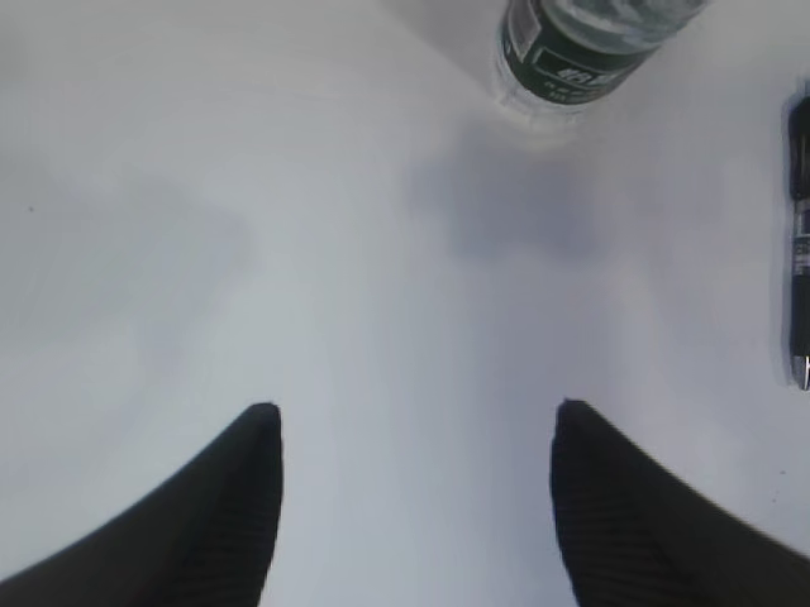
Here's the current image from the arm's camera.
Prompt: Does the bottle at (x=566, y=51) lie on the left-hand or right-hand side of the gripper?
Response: From what I can see, right.

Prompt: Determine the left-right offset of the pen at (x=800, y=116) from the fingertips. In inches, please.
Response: Around 6.9 inches to the right.

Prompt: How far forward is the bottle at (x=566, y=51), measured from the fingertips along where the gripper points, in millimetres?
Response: That'd be 124 millimetres.

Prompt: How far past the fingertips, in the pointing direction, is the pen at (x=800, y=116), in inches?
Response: About 7.6 inches, forward only.

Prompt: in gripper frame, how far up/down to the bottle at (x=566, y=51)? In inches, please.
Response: The gripper should go 2.8 inches up.

